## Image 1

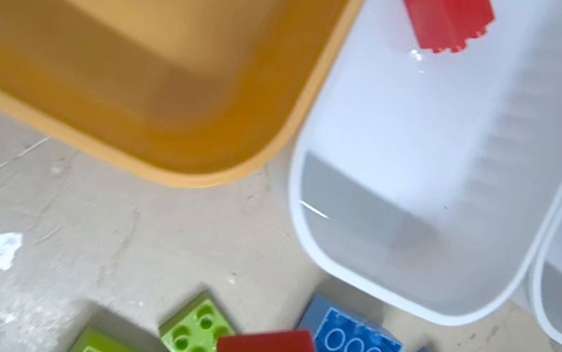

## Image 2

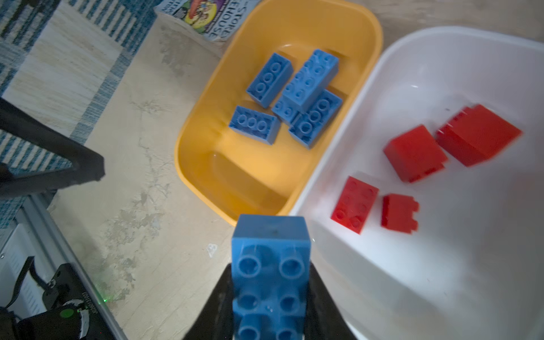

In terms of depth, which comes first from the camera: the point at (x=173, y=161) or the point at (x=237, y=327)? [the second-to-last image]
point at (x=173, y=161)
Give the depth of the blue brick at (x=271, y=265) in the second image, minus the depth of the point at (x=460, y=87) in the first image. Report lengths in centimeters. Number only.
-23.4
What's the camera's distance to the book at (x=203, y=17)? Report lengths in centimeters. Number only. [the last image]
32.0
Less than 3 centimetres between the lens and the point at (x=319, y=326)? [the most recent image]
no
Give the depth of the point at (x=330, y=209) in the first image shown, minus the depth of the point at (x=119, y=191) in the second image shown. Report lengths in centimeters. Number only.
-5.5
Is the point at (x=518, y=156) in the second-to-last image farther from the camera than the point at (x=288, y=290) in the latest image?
yes
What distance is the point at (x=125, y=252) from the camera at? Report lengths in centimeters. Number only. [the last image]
31.1
